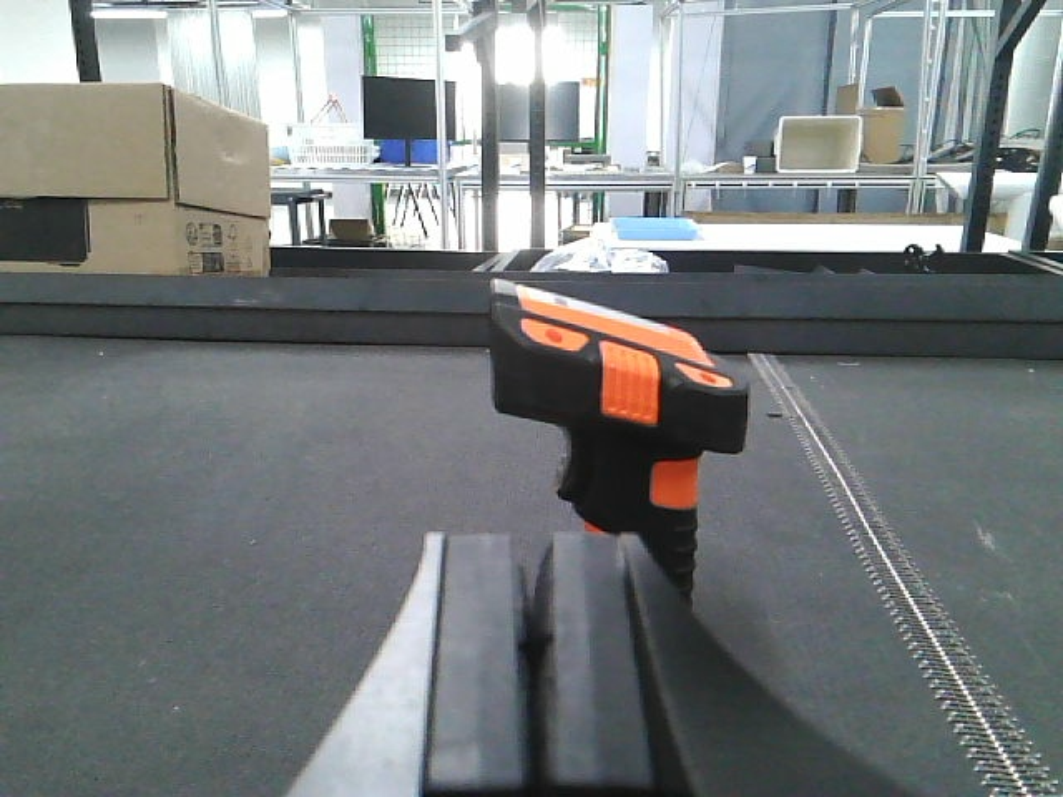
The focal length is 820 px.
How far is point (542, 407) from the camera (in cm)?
27.8
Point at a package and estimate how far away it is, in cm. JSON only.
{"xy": [130, 178], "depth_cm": 96.3}
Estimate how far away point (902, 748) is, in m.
0.33
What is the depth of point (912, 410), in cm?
72.0
